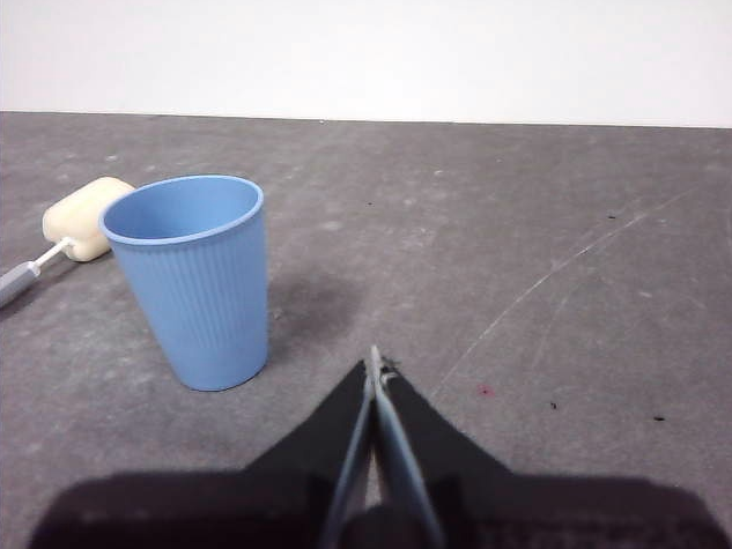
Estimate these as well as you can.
1. Which is nearest the camera out of the spot at pixel (89, 455) and the brush at (66, 227)? Reply in plain English.
The nearer one is the spot at pixel (89, 455).
2. Looking at this photo, what's the depth of the spot at pixel (672, 454)? Reply in plain English.
9.9 in from the camera.
3. Along the viewing direction, how far away is the spot at pixel (37, 87)? Reply in plain English.
The spot at pixel (37, 87) sits about 33.6 in away.
4. Kindly provide the distance between the spot at pixel (504, 432) and the brush at (66, 227). Reply in plain English.
Roughly 14.3 in in a straight line.
5. Find the distance between the spot at pixel (672, 454) and the spot at pixel (89, 455). Reply in plain English.
It's about 11.5 in.
6. Tell me how far into the scene the spot at pixel (143, 111) sits, measured from the camera. Reply in plain English.
32.8 in, roughly.
